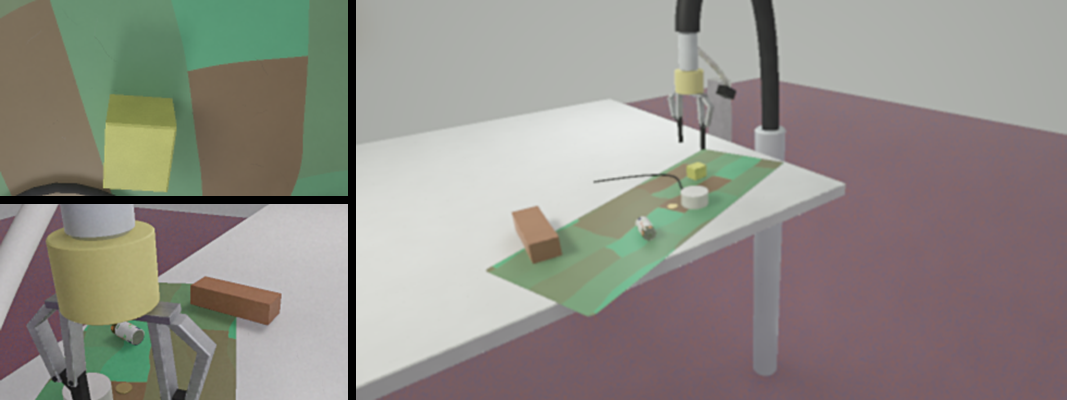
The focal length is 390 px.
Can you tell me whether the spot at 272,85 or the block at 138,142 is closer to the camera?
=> Should be the block at 138,142.
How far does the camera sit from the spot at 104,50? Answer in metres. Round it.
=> Roughly 0.18 m.
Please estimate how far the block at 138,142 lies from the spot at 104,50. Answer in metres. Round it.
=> It comes to 0.05 m.
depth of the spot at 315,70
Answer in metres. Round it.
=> Around 0.19 m.
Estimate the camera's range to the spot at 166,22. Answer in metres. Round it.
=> That's 0.17 m.
